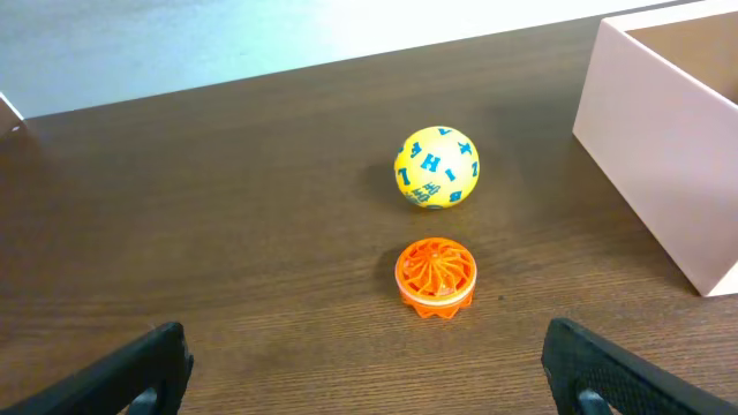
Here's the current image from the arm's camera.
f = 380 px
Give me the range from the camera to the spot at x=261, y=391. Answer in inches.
9.0 inches
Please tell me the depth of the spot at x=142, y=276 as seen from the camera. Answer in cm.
31.4 centimeters
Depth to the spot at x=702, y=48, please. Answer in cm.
30.3 centimeters
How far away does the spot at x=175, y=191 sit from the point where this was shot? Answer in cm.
39.3 centimeters
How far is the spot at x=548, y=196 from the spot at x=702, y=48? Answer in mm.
175 millimeters
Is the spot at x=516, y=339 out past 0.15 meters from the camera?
yes
